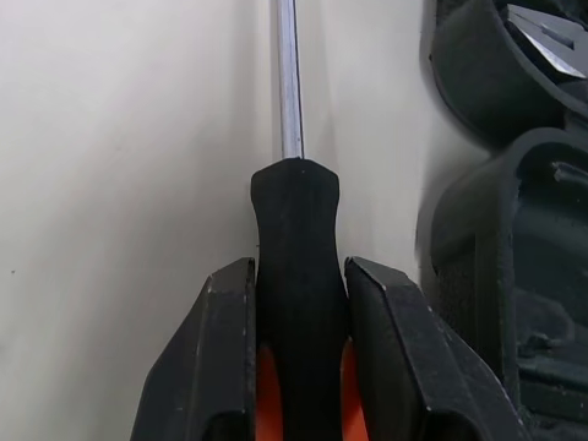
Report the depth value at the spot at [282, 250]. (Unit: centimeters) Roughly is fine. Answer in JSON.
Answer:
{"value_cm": 9}
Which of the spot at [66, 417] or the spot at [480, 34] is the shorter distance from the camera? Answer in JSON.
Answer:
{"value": "spot at [66, 417]"}
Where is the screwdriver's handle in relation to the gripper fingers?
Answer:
The handle is between the two gripper fingers.
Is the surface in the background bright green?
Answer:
No, it's a pale off-white.
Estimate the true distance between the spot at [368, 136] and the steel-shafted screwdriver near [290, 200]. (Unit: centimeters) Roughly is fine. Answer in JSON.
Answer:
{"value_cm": 5}
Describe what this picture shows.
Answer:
A gripper's two dark fingers are around the black and orange handle of a screwdriver above a pale surface, with dark containers on the right.
